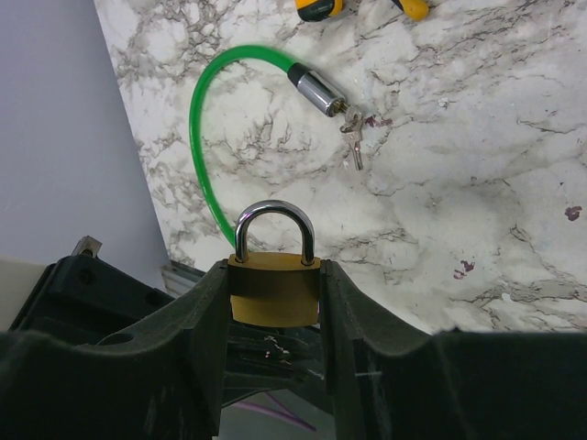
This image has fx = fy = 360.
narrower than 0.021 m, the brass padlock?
No
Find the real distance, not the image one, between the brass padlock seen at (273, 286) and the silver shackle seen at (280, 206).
Around 0.033 m
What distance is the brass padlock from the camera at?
Around 0.139 m
